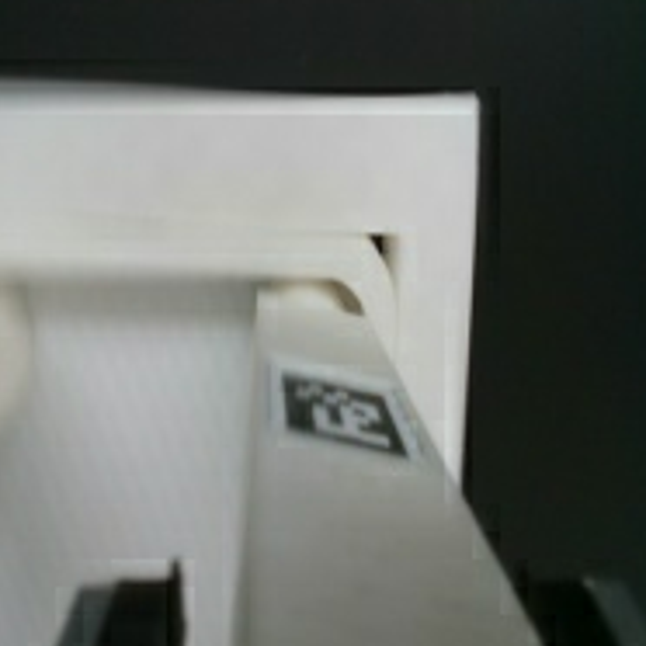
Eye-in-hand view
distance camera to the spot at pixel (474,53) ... 17.4 cm
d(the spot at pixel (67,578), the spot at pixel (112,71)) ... 9.7 cm
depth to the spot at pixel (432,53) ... 17.3 cm
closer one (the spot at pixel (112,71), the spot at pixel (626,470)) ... the spot at pixel (112,71)
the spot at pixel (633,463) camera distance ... 19.3 cm
